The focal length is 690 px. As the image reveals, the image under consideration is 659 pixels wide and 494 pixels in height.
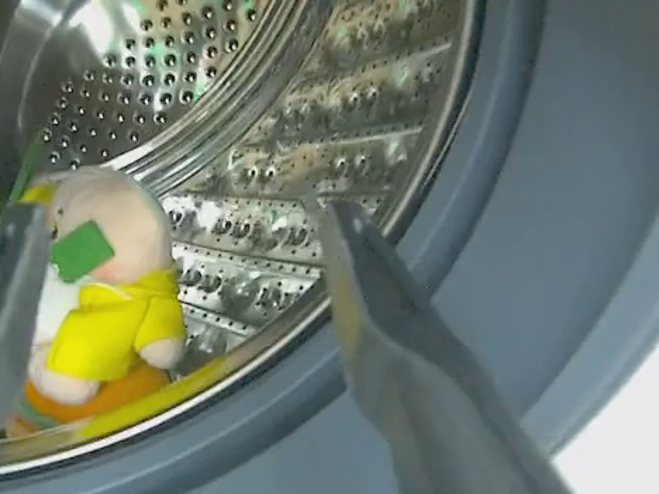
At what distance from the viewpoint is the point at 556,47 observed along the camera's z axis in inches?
6.95

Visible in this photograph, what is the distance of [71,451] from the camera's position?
27.4 centimetres

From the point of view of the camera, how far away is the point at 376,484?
0.233 metres

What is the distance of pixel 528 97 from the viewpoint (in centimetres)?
19.3

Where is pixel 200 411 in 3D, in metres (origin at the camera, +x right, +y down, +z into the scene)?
(-0.053, 0.068, 0.284)

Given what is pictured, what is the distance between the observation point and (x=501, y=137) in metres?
0.208

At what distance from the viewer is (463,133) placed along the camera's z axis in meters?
0.221

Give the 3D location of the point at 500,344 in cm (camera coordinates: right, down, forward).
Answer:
(4.8, 2.8, 21.6)

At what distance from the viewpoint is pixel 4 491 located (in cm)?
26.0

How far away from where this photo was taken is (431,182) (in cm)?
23.8

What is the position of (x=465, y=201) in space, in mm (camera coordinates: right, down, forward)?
(41, -14, 226)

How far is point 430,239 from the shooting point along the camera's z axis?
0.237 metres
